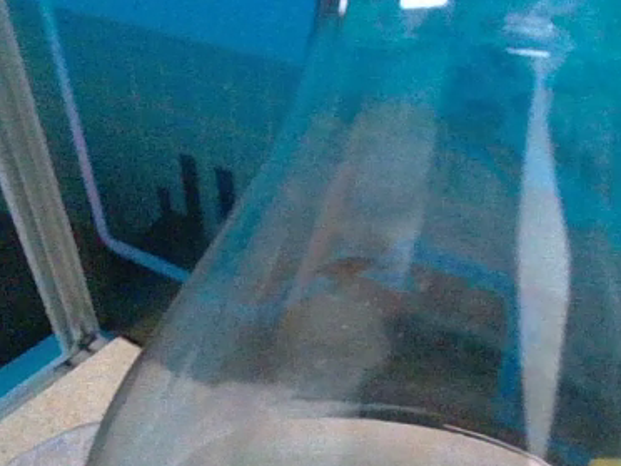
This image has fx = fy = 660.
Question: Could you estimate how far the point at 60,413 is from the camera, in cm? Tell me briefly.
Answer: 73.5 cm from the camera.

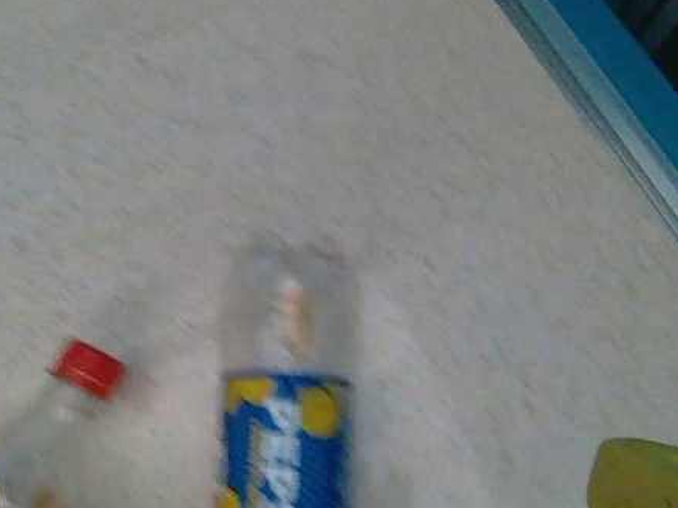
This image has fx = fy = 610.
Question: Could you estimate how far the point at 677,8 is from the camera, in cm? Tell me briefly.
Answer: 33.3 cm from the camera.

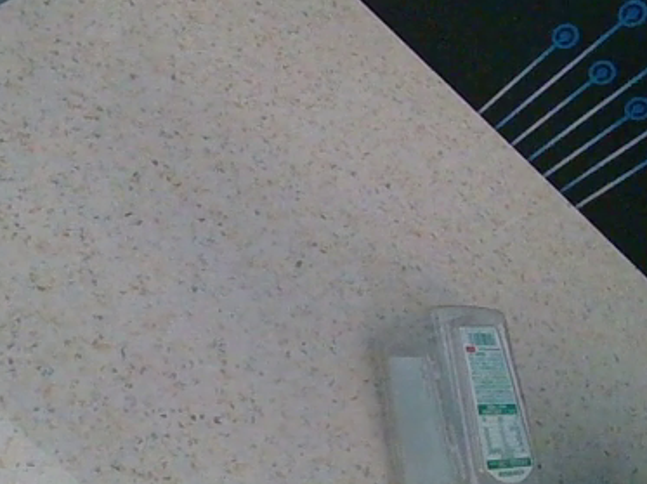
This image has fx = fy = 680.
Question: Could you estimate how far the point at 73,373 is from the camera, in cm? Tell me briefly.
Answer: 29.0 cm from the camera.

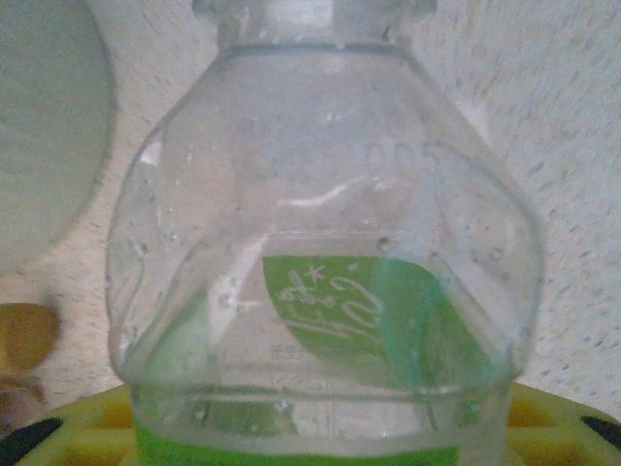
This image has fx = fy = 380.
Question: Could you estimate how far the point at 560,373 is from the camera, in cm? Tell me briefly.
Answer: 19.5 cm from the camera.

